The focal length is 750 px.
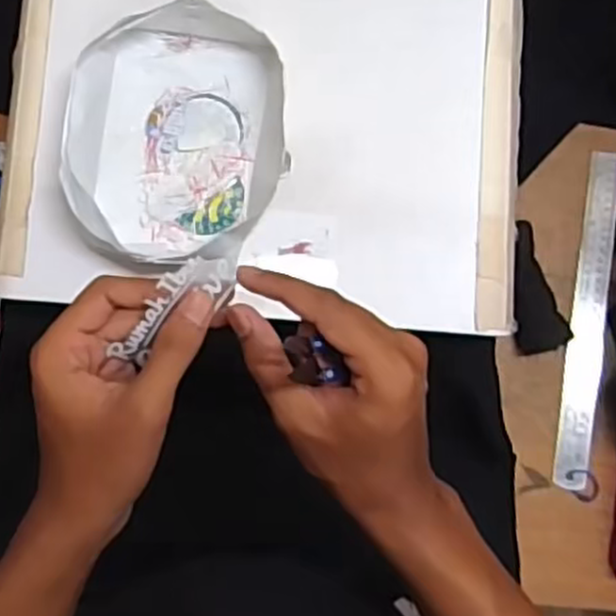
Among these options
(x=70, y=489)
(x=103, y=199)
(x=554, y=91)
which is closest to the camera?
(x=70, y=489)

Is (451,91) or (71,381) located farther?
(451,91)

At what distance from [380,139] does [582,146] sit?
28.6 cm

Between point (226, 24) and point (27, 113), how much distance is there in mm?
173

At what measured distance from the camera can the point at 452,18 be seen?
1.974ft

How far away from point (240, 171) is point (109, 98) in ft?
0.39

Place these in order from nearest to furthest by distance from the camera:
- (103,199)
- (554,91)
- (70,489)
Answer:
(70,489), (103,199), (554,91)

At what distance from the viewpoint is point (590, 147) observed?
78.3 cm

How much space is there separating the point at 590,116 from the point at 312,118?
12.44 inches

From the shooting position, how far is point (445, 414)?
69.9 cm

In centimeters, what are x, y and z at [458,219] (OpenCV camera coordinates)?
(11.2, -6.9, 59.4)

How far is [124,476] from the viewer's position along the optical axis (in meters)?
0.36

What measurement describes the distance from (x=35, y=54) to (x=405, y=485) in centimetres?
43.2

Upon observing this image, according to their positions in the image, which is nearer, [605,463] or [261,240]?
[261,240]

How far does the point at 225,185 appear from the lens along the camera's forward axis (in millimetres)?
571

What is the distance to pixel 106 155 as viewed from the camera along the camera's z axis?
1.835 ft

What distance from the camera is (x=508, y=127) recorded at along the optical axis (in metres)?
0.60

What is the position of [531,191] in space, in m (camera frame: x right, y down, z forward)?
(0.222, -0.120, 0.791)

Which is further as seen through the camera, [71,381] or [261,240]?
[261,240]

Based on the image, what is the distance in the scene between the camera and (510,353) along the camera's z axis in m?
0.76

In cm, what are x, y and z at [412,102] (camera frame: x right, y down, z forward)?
(8.0, -16.4, 59.7)

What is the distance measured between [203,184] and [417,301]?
18.6cm

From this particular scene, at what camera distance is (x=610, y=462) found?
752 millimetres
